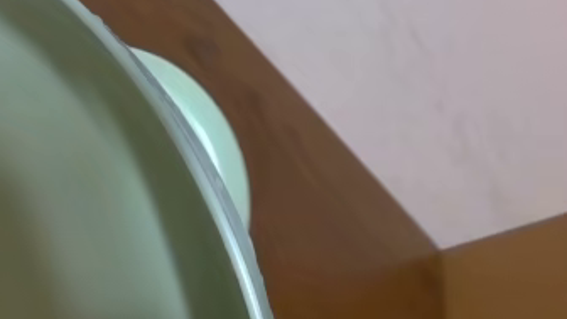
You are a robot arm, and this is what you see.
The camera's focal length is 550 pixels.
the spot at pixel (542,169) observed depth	29 inches
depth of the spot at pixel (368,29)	24 inches
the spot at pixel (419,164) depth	30 inches
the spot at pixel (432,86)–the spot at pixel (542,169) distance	8 inches
